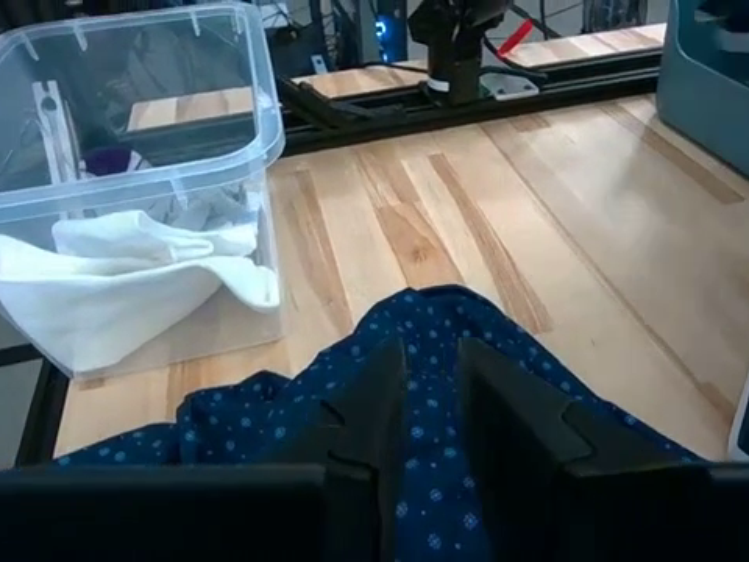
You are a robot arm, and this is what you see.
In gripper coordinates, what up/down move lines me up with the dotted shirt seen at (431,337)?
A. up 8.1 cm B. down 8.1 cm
B.
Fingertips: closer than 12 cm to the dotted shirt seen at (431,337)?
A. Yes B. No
B.
